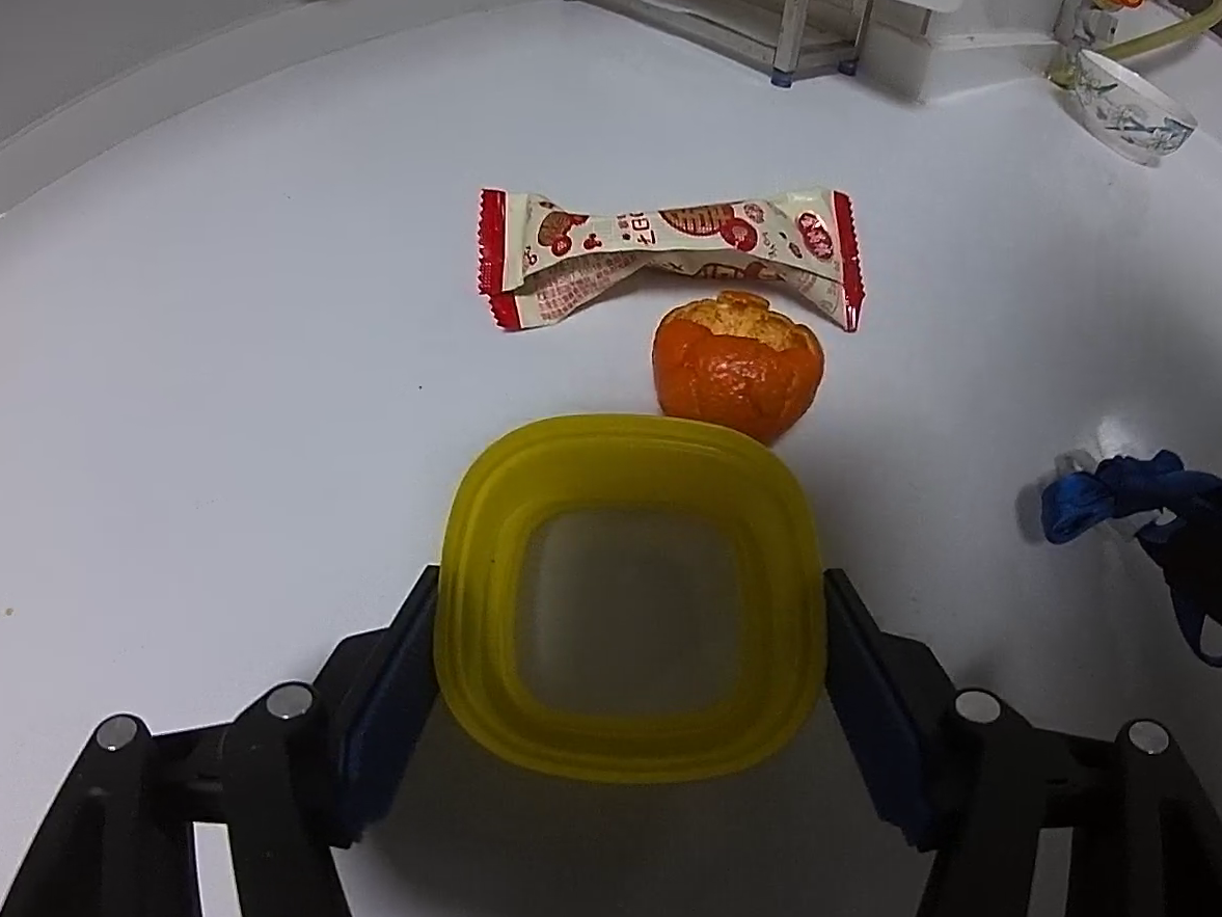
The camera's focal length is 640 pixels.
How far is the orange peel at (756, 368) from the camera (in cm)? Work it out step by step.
Physical size ≈ 4.2 cm
Endpoints: (653, 337), (818, 387)
Size in pixels = sqrt((818 - 653)^2 + (387 - 337)^2) = 172 px
Distance = focal length * physical size / size in pixels = 640 * 4.2 / 172 = 15.6 cm
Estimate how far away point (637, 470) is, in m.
0.14
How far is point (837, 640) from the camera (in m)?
0.10
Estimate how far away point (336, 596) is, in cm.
13.0
